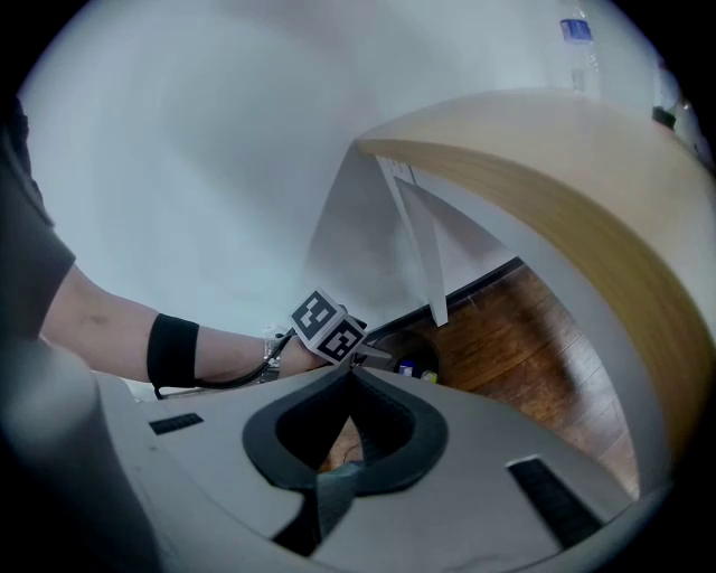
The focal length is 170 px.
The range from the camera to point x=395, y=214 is 37.8 cm.
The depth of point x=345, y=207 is 34.6 cm.
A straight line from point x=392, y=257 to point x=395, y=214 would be 13.4 cm long.
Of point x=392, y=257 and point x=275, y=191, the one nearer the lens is point x=275, y=191.
